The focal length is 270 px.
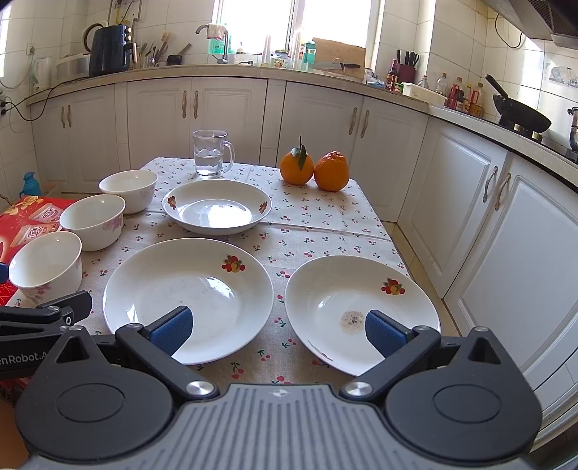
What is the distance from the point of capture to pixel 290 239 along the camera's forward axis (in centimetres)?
42.6

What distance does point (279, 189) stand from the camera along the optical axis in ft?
1.93

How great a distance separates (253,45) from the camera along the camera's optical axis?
4.585 ft

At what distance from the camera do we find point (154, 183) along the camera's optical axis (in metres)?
0.41

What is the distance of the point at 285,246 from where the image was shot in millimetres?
409

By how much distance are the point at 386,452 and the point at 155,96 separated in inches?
59.14

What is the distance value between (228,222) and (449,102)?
1.58 m

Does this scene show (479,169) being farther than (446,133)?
No

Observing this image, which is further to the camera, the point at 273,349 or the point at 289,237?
the point at 289,237

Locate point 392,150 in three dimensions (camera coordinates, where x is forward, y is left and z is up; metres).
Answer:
(1.274, -0.595, 0.519)

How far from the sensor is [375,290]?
33.6 cm

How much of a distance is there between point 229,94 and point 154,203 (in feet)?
3.08

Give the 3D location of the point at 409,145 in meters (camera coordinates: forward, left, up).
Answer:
(1.251, -0.695, 0.548)

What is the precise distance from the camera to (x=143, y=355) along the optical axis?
0.07m

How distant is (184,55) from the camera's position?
1.36m

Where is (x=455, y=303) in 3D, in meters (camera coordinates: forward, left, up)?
(0.912, -0.716, -0.225)

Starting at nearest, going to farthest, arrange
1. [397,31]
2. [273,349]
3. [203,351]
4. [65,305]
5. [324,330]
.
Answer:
[65,305] → [203,351] → [273,349] → [324,330] → [397,31]

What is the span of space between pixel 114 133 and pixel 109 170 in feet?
0.80

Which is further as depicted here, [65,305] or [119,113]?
[119,113]

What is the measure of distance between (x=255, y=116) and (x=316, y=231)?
986mm

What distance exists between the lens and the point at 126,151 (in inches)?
50.38

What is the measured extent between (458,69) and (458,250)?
3.992ft

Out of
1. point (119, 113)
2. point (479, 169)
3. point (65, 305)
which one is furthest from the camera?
point (119, 113)
